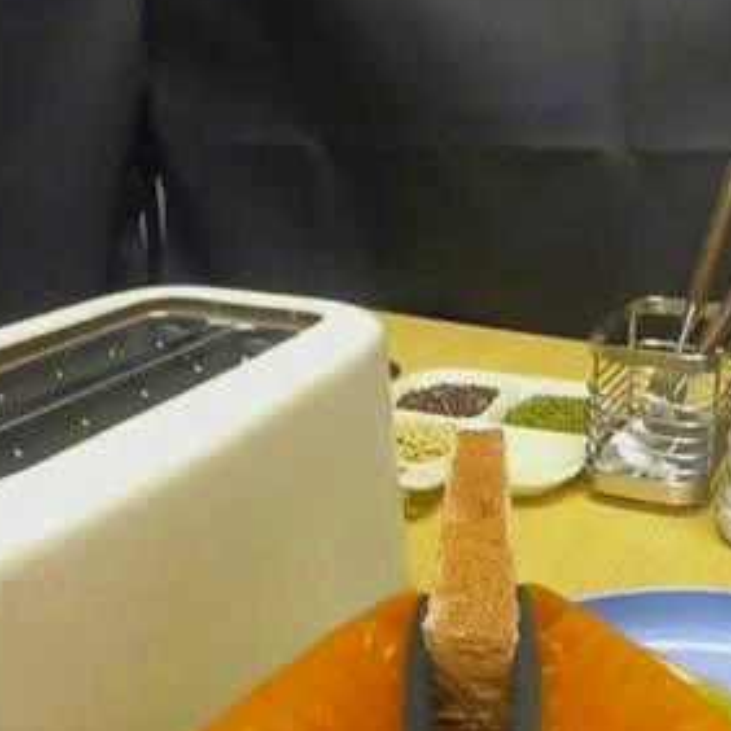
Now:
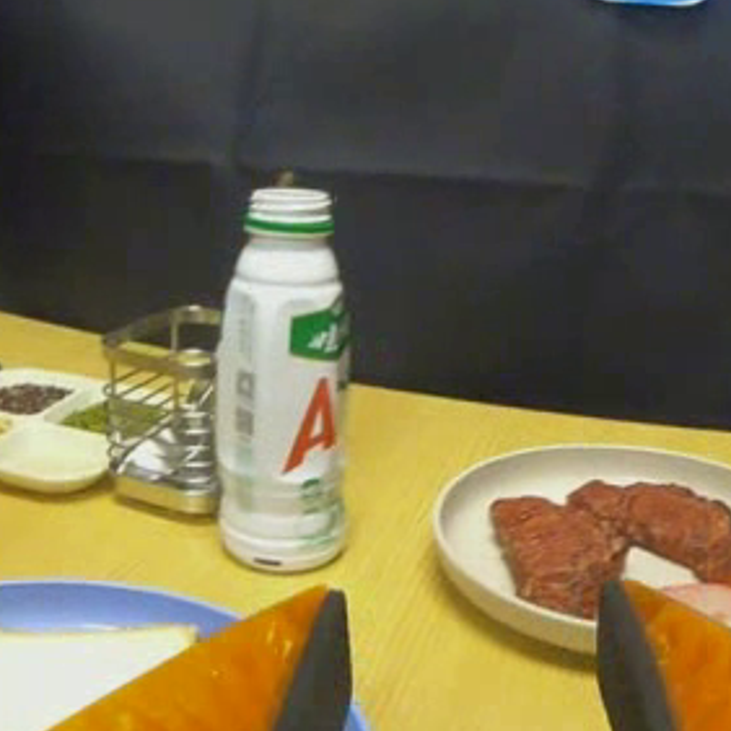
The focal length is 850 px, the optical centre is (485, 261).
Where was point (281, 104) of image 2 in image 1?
[665, 89]
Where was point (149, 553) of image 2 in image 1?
[643, 549]
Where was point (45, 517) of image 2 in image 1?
[528, 518]
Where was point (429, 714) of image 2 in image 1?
out of view
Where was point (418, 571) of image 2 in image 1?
out of view
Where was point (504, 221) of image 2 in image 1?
out of view
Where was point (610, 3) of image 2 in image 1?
out of view
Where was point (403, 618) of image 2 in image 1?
out of view
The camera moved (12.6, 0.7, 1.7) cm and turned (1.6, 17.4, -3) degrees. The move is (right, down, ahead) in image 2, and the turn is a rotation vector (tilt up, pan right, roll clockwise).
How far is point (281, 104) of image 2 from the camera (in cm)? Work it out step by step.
In image 1: (665, 89)
Lens distortion: too large to triangulate
Depth by eye: about 72.1 cm
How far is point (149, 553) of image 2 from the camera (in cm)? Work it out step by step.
In image 1: (643, 549)
Lens distortion: too large to triangulate
Depth by eye: about 39.3 cm
